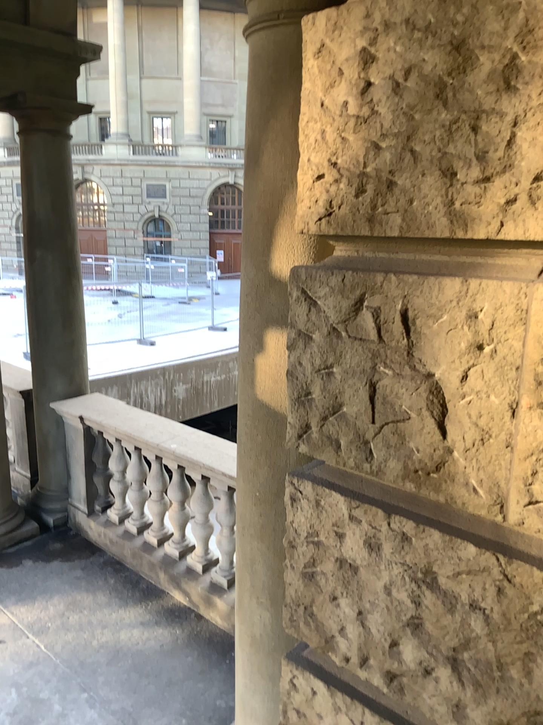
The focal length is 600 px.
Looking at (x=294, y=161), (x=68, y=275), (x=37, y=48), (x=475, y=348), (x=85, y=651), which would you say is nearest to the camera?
(x=475, y=348)

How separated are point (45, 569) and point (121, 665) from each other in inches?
46.1

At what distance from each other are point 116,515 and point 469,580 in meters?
3.52

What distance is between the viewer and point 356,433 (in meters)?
1.32

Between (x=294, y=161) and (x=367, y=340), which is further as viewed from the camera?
(x=294, y=161)

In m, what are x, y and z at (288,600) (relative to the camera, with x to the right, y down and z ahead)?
(0.05, 0.64, 1.56)

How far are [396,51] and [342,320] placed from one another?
53cm

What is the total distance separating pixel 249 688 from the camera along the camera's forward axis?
2246 millimetres

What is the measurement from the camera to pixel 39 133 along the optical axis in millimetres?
4156

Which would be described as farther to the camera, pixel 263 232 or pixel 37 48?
pixel 37 48

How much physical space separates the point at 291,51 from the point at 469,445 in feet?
4.08

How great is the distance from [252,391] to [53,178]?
3.01 m

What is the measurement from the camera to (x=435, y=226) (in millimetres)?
1125

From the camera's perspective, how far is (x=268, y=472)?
6.77 feet

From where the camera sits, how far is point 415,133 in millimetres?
1117

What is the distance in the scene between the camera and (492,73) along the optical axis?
1012 mm

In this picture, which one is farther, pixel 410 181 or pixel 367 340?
pixel 367 340

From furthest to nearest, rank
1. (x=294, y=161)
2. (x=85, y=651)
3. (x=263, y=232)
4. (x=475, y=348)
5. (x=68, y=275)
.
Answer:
(x=68, y=275) > (x=85, y=651) > (x=263, y=232) > (x=294, y=161) > (x=475, y=348)

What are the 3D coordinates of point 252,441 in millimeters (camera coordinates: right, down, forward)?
(-65, 303, 2084)

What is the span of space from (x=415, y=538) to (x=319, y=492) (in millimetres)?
262

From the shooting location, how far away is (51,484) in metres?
4.84

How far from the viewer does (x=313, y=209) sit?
4.28ft

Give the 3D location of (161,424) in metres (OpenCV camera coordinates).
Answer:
(-0.72, 0.46, 3.96)
